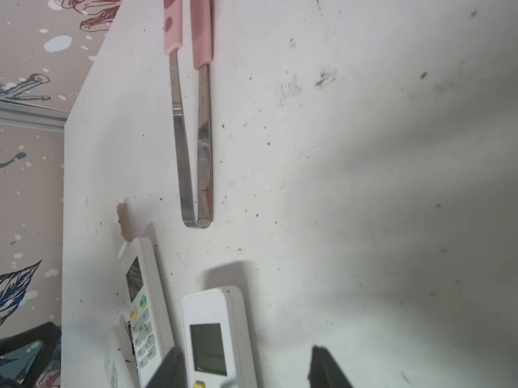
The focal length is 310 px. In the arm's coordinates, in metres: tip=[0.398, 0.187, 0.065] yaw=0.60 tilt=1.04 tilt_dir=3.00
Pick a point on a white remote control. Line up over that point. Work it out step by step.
White remote control: at (220, 368)
Where the gripper would land: (343, 330)
Error right in the image ~ -0.069 m
Error up in the image ~ -0.030 m
Image right, in the arm's axes = (cos(yaw), sin(yaw)) = (cos(0.60), sin(0.60)) = (0.825, 0.565)
Image up, in the arm's axes = (-sin(yaw), cos(yaw)) = (-0.565, 0.825)
Move = error right * image right + error up * image up = -0.069 * (0.825, 0.565) + (-0.030) * (-0.565, 0.825) = (-0.040, -0.064) m
Target = tip + move = (0.398, 0.187) + (-0.040, -0.064) = (0.358, 0.123) m
Length of the move = sqrt((-0.040)**2 + (-0.064)**2) = 0.075 m
Lined up already (within 0.02 m)? 0.075 >= 0.02, so no
